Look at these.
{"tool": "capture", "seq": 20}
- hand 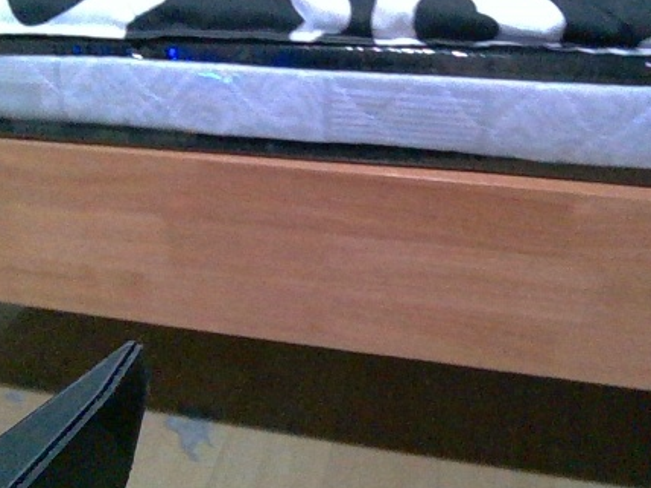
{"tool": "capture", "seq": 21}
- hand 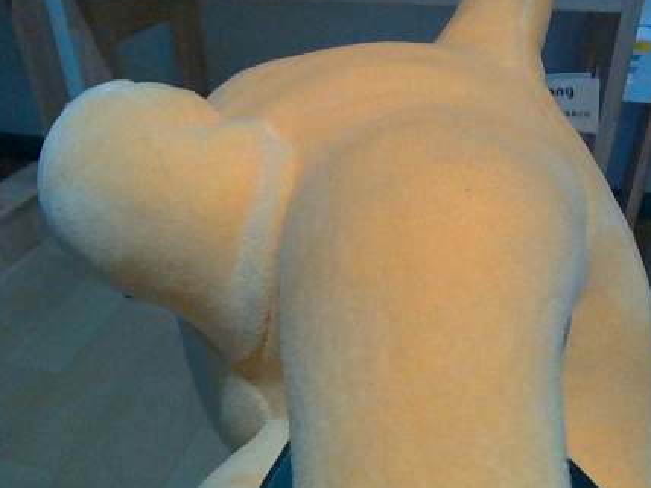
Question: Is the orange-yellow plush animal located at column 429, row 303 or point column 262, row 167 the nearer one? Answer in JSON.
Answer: {"estimate": "orange-yellow plush animal located at column 429, row 303"}

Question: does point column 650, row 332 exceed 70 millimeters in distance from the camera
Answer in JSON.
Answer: {"estimate": true}

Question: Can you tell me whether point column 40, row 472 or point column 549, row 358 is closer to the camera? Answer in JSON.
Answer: {"estimate": "point column 549, row 358"}

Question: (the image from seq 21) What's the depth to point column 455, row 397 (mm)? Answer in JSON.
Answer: {"estimate_mm": 61}

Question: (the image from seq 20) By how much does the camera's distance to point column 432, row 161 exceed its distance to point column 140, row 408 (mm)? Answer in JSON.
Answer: {"estimate_mm": 292}

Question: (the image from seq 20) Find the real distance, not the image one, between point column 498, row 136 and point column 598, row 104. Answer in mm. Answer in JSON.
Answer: {"estimate_mm": 60}

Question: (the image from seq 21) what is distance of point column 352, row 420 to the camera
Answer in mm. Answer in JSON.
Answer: {"estimate_mm": 64}

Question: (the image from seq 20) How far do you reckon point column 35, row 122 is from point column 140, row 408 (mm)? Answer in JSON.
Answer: {"estimate_mm": 411}

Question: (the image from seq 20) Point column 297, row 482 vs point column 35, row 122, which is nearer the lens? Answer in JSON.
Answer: {"estimate": "point column 35, row 122"}

